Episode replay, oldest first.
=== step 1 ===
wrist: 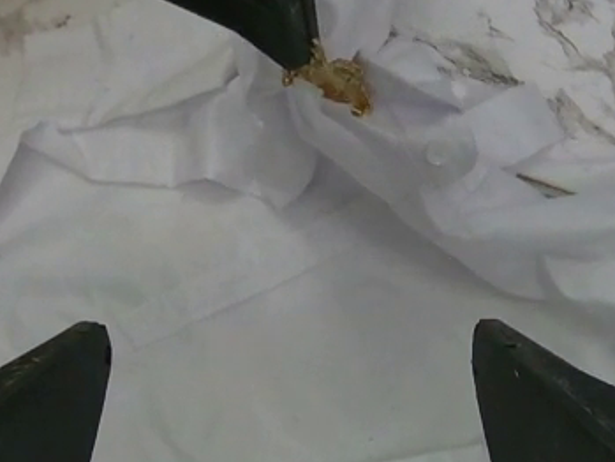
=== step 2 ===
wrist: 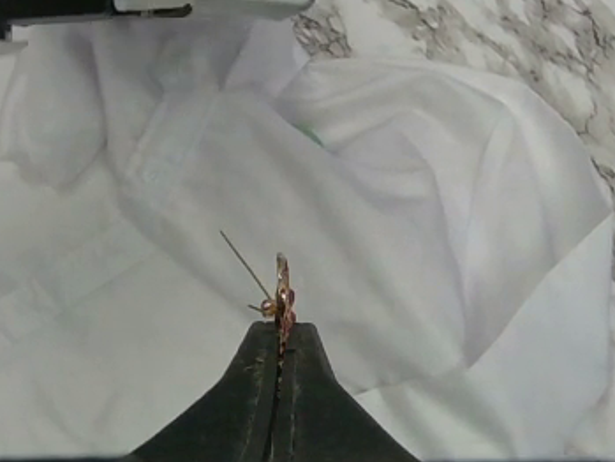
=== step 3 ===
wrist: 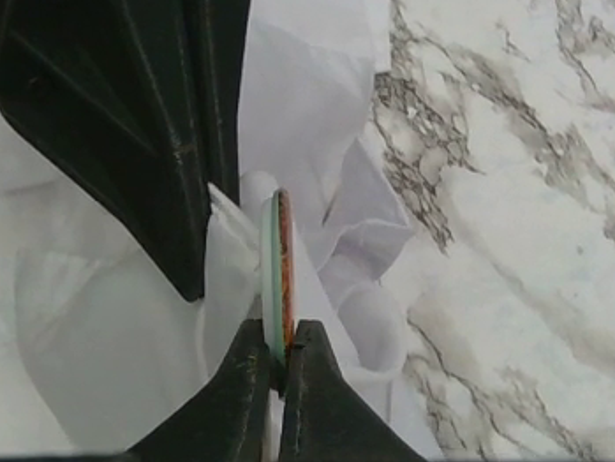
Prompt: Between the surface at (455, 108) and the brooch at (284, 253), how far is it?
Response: 0.318 metres

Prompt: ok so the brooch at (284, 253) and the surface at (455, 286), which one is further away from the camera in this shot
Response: the surface at (455, 286)

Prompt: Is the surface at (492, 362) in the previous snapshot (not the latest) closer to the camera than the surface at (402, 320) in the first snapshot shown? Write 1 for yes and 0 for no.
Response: 1

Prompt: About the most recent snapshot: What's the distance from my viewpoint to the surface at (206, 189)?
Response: 0.167 metres

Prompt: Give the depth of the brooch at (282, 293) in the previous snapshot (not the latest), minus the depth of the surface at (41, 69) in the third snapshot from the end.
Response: -0.371 metres

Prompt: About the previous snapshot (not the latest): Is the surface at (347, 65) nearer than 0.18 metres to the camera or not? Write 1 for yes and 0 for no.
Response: 0

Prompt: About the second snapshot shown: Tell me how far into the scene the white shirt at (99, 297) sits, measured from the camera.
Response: 0.409 metres

